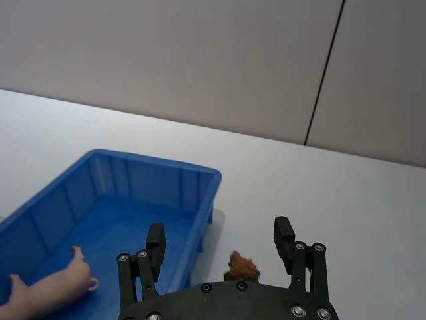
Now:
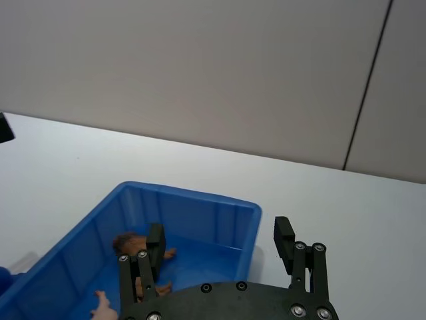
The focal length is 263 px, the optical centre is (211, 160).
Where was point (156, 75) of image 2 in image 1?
[127, 48]
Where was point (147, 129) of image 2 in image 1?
[118, 102]
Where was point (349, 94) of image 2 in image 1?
[310, 74]
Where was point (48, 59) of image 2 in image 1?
[11, 23]
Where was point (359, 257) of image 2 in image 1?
[307, 219]
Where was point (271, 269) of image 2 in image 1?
[230, 229]
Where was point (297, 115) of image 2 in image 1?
[263, 92]
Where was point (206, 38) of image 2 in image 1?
[177, 12]
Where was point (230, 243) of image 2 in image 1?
[194, 206]
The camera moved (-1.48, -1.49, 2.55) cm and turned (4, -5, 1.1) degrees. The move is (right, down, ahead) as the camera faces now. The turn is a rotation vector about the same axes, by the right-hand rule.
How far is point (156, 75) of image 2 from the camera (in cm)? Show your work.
In image 1: (127, 48)
Lens distortion: small
Corrected for the turn = (127, 48) rotated by (-4, 5, -1.1) degrees = (152, 73)
Shift in x = 152 − 156 = -4 px, too small to triangulate
Depth by eye ≈ 53.8 cm
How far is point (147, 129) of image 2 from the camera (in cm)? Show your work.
In image 1: (118, 102)
Lens distortion: small
Corrected for the turn = (118, 102) rotated by (-4, 5, -1.1) degrees = (143, 124)
Shift in y = 124 − 129 = -5 px, too small to triangulate
Depth by eye ≈ 60.8 cm
